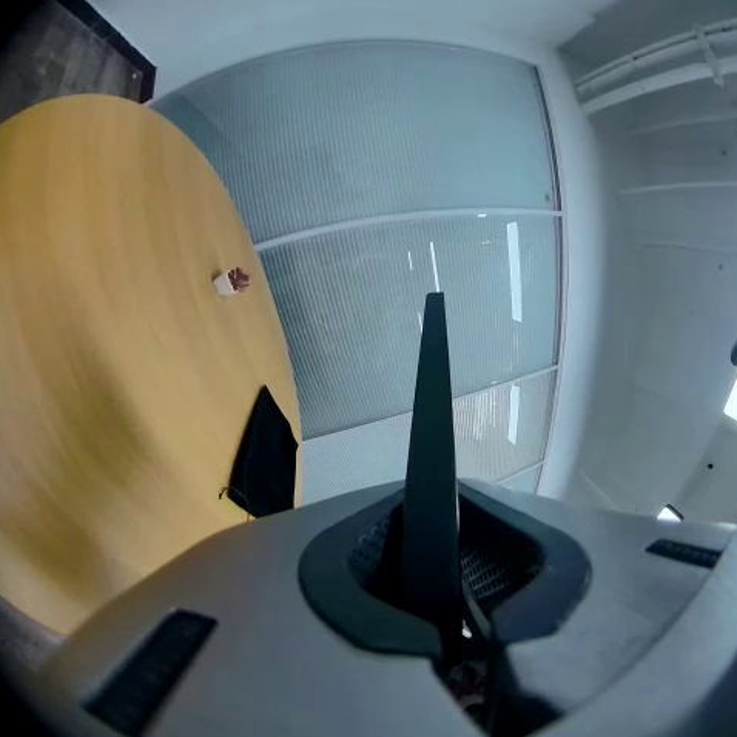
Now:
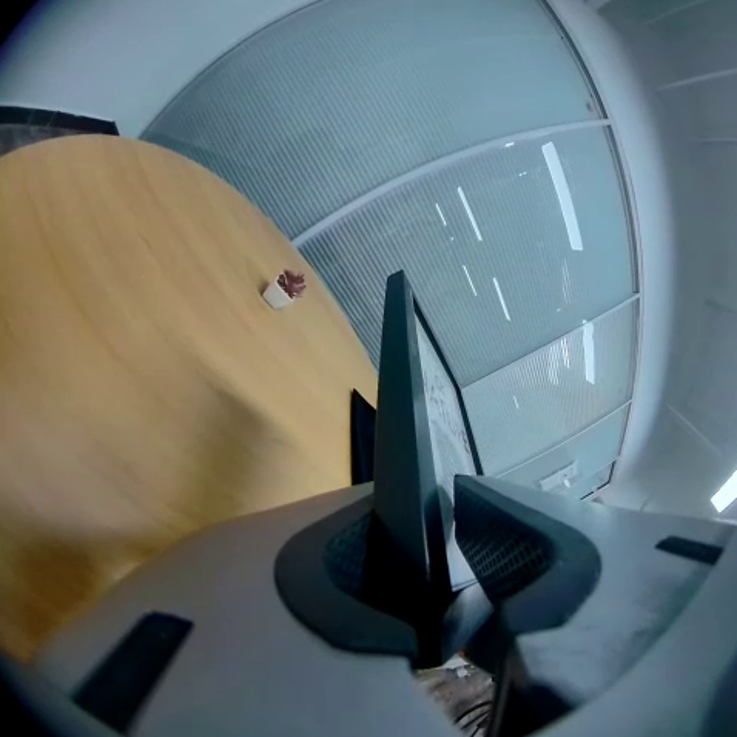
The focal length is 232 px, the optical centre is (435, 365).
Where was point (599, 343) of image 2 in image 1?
[523, 406]
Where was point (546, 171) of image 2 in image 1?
[505, 246]
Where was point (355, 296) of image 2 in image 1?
[302, 310]
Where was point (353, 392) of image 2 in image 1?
[263, 388]
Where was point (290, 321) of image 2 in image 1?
[229, 311]
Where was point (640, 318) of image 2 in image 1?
[567, 392]
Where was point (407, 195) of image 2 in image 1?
[379, 233]
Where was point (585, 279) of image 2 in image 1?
[520, 347]
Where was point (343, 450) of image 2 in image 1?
[239, 437]
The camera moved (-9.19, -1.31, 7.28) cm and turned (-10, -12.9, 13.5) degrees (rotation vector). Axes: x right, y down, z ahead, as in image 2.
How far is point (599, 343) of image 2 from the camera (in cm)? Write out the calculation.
In image 1: (523, 406)
Lens distortion: too large to triangulate
Depth ~ 144.9 cm
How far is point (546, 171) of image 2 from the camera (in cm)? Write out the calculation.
In image 1: (505, 246)
Lens distortion: too large to triangulate
Depth ~ 88.3 cm
